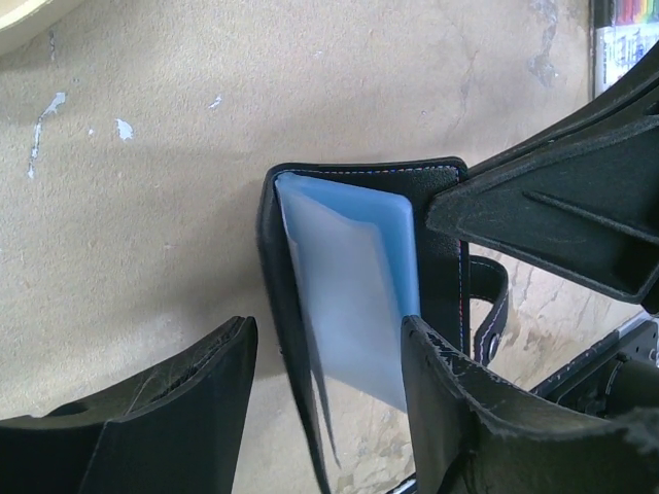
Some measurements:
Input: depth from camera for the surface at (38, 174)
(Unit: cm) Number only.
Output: 15
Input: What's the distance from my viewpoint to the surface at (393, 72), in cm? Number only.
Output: 23
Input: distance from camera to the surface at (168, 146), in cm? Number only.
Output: 17
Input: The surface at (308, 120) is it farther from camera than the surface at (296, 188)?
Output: Yes
